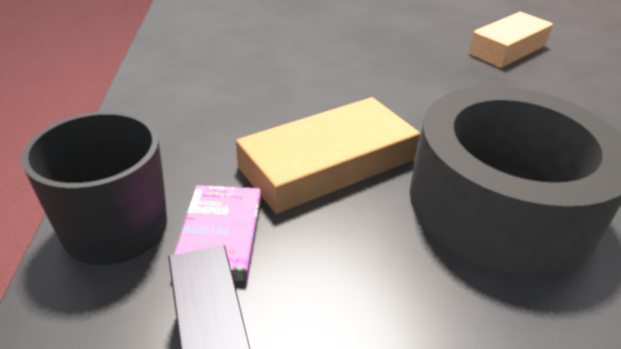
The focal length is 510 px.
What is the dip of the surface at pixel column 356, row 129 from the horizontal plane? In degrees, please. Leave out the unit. 0
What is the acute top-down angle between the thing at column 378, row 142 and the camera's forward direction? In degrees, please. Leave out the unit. 56
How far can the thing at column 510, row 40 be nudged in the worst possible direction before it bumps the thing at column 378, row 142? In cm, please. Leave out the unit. 15.1
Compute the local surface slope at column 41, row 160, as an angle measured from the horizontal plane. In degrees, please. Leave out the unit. 88
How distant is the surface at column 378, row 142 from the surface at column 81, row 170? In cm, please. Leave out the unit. 16.9
